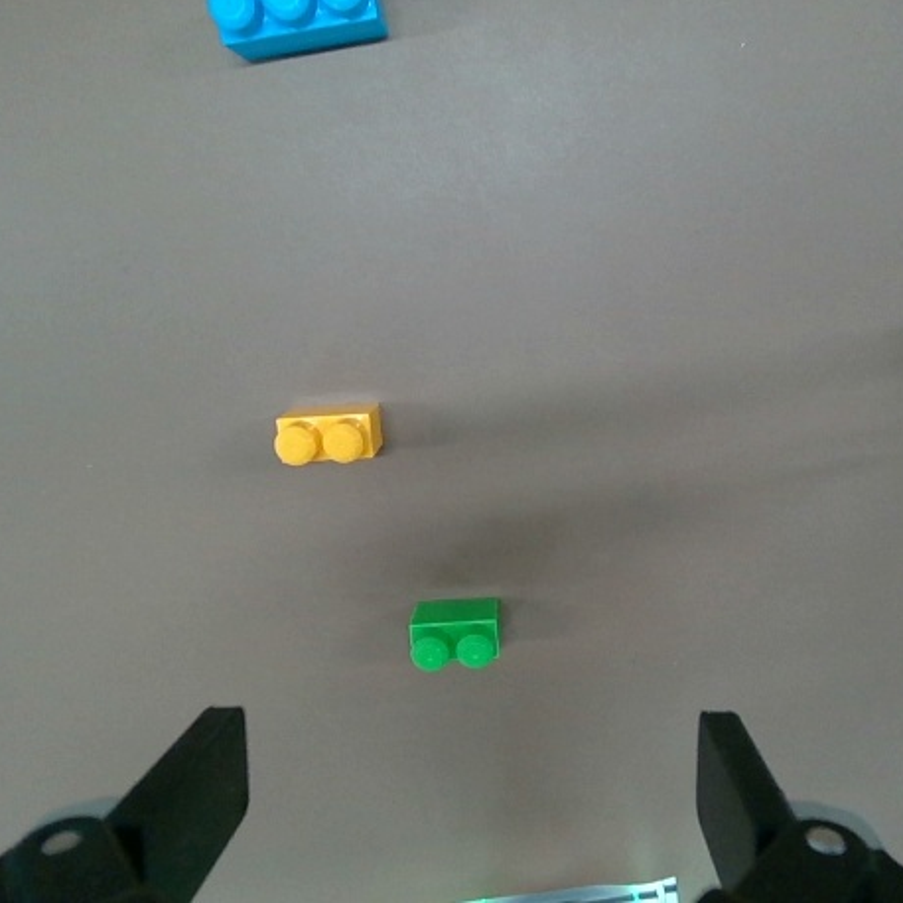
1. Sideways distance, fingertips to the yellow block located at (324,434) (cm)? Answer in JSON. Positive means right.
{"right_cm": -12.2}
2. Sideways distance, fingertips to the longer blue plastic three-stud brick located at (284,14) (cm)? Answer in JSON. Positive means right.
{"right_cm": -12.8}
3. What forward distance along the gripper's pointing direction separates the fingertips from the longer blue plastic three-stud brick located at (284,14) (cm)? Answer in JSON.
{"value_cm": 29.7}
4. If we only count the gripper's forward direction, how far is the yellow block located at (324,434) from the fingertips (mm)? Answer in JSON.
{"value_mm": 342}
